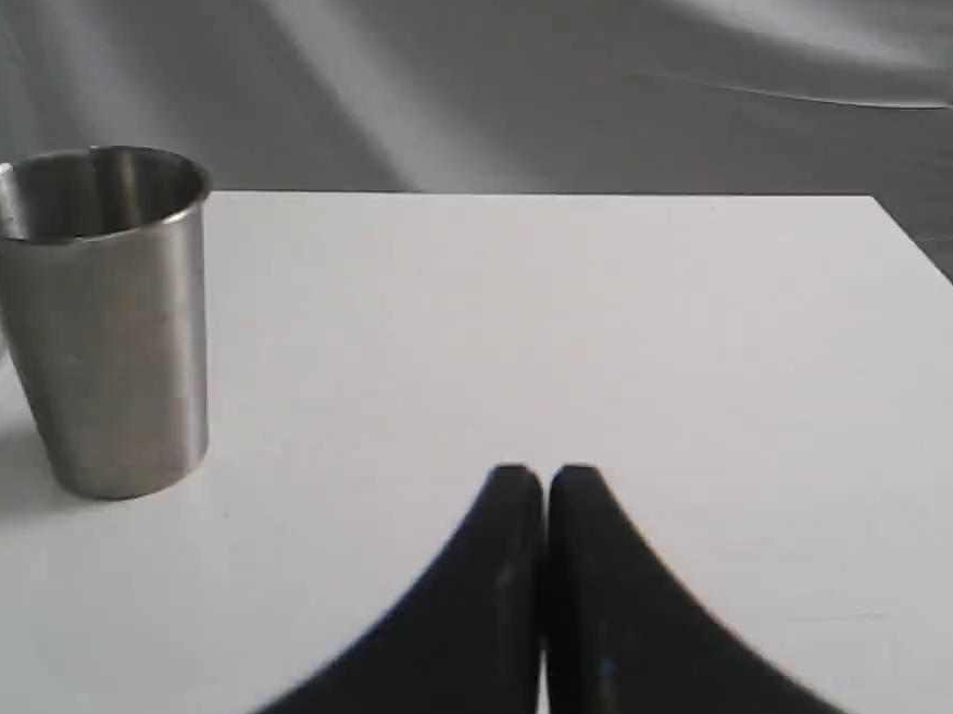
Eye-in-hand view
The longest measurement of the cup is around 13.3 cm.
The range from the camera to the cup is 33.9 cm.
